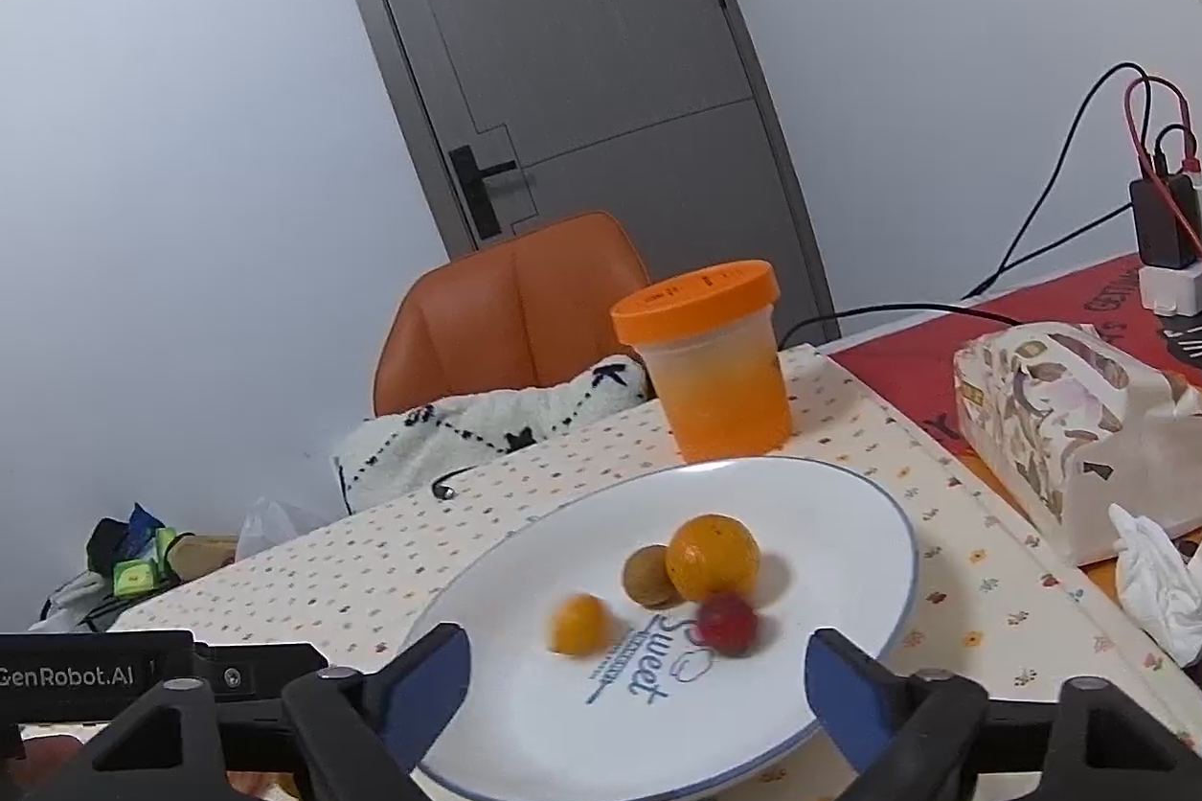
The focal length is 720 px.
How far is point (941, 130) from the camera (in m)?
0.993
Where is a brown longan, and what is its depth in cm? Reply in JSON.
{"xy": [647, 577], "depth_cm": 30.2}
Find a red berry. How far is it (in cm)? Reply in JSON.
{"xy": [726, 623], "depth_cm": 25.6}
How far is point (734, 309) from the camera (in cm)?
38.6
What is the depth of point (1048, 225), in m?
0.838
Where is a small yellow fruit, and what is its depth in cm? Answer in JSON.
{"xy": [580, 625], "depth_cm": 28.8}
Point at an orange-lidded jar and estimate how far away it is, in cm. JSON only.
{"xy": [710, 359], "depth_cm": 40.3}
